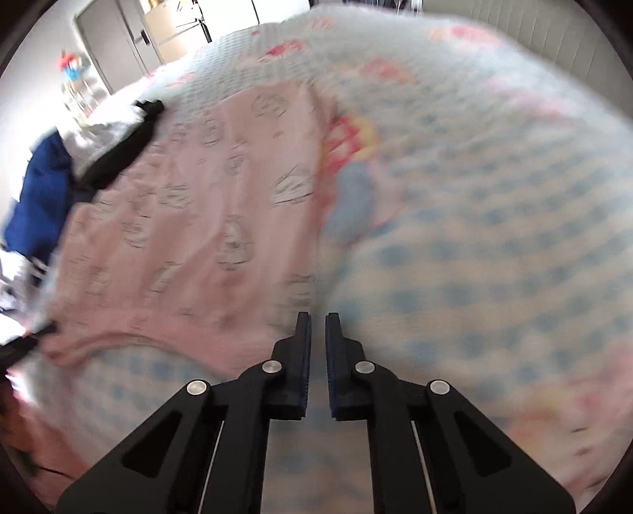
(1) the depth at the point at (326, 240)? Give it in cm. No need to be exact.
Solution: 15 cm
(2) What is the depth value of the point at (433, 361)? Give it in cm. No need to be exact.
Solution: 10 cm
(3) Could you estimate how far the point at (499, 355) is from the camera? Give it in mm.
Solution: 96 mm
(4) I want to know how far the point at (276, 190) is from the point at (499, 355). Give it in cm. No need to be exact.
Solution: 19 cm
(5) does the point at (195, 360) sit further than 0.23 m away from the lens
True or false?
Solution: False
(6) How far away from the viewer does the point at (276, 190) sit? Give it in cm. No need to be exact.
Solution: 18 cm
